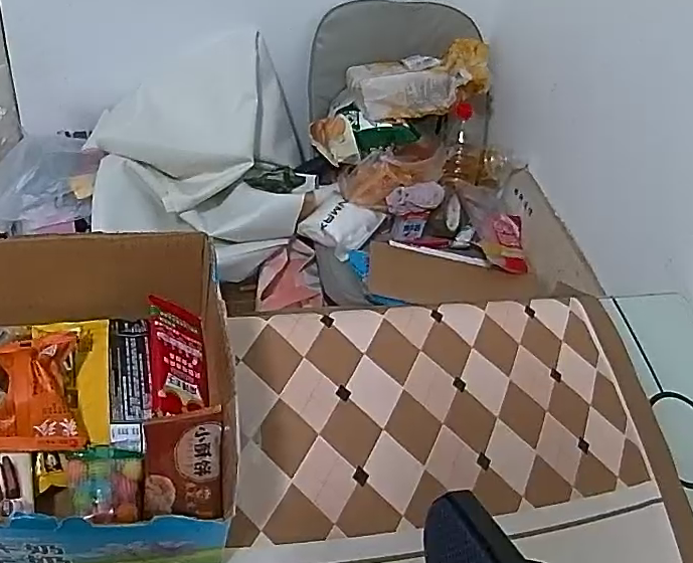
<question>Okay, the surface at (345, 325) versus the surface at (544, 105): which one's closer to the camera?</question>
<answer>the surface at (345, 325)</answer>
<question>Looking at this photo, what's the depth of the surface at (622, 545)?</question>
<answer>50.2 cm</answer>
<question>Answer this for the image: the surface at (598, 303) closer to the camera than the surface at (475, 163)? Return a boolean.</question>
<answer>true</answer>
<question>Along the viewing direction, how far away is the surface at (631, 206)?</question>
<answer>89.1 cm</answer>
